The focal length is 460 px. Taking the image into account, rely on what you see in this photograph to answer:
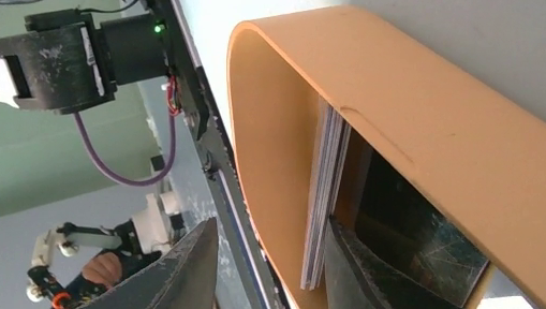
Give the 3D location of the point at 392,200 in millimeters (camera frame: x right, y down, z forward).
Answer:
(36, 14, 138)

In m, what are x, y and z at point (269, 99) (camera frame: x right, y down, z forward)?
(-0.001, -0.021, 0.183)

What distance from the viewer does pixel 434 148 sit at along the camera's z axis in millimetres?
89

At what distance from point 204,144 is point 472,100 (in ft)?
1.243

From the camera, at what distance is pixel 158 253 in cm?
114.3

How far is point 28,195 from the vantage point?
77.57 inches

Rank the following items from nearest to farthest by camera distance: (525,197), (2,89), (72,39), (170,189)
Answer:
1. (525,197)
2. (72,39)
3. (2,89)
4. (170,189)

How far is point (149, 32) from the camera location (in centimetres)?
44.6

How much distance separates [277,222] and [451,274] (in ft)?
0.276

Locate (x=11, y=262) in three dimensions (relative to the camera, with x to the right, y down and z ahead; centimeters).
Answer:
(-110.9, 45.7, 193.4)

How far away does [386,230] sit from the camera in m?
0.144

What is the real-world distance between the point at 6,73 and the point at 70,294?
705 mm

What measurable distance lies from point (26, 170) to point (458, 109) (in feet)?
6.532

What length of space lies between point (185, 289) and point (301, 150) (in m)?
0.114

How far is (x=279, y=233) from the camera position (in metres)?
0.192

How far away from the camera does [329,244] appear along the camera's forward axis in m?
0.137

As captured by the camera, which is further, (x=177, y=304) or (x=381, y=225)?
(x=381, y=225)

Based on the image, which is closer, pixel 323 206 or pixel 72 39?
pixel 323 206

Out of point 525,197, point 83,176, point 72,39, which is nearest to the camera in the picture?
point 525,197

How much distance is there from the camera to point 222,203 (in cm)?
46.3

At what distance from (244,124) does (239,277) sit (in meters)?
0.334

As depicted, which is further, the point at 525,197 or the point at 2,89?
the point at 2,89

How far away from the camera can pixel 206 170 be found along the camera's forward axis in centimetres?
46.8
